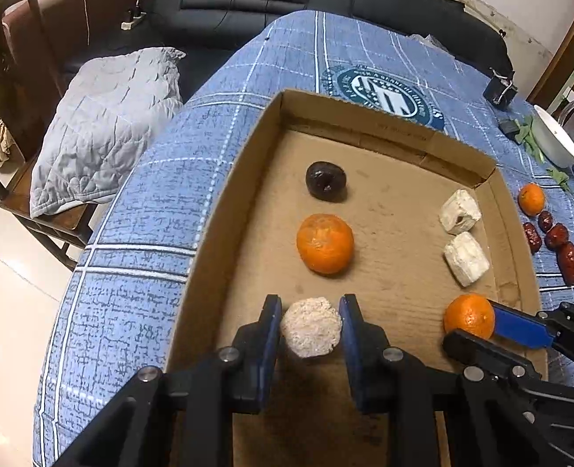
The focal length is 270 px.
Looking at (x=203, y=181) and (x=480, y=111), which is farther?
(x=480, y=111)

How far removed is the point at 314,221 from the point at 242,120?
11.2cm

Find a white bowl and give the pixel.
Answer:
(556, 140)

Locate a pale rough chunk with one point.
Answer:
[311, 328]

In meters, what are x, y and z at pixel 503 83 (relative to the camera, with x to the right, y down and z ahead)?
(0.375, -0.268, 0.308)

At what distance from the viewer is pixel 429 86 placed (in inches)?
12.24

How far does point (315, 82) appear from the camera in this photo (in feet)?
0.830

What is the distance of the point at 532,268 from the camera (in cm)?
13.0

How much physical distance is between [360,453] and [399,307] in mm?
84

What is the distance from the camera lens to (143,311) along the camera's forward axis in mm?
117

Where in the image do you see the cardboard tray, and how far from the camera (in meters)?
[243,175], 0.143 meters

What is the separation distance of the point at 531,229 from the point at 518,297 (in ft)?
0.312

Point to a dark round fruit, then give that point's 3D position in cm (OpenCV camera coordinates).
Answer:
[325, 180], at (2.3, -3.2, 16.1)

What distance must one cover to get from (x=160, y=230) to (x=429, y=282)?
0.162 metres

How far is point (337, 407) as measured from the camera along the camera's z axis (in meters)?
0.109

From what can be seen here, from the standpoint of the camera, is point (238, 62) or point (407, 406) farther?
point (238, 62)

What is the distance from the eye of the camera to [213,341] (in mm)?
119

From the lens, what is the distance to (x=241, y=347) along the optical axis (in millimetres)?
83

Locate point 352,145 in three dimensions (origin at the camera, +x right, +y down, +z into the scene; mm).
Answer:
(52, -71, 205)

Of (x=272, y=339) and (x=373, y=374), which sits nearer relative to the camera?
(x=373, y=374)

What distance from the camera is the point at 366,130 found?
0.631 feet

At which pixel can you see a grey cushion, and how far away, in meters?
(102, 122), 0.419 meters
